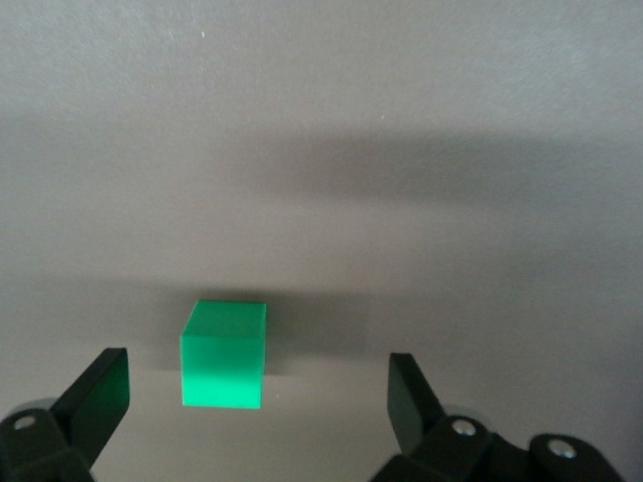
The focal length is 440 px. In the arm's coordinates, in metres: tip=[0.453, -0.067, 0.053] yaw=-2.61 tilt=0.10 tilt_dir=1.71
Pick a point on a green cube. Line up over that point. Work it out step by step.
Green cube: pixel (223, 354)
Spot straight below the gripper: (263, 352)
Offset right in the image ≈ -0.017 m
Offset up in the image ≈ 0.000 m
Image right, in the arm's axes = (cos(yaw), sin(yaw)) = (cos(-2.61), sin(-2.61)) = (-0.862, -0.507)
Image up, in the arm's axes = (-sin(yaw), cos(yaw)) = (0.507, -0.862)
Move = offset right × image right + offset up × image up = -0.017 × (-0.862, -0.507) + 0.000 × (0.507, -0.862) = (0.015, 0.009) m
Goal = tip + move = (0.453, -0.067) + (0.015, 0.009) = (0.468, -0.058) m
Length of the move = √(0.015² + 0.009²) = 0.017 m
Lined up before the move (within 0.02 m)? 0.017 < 0.02, so yes
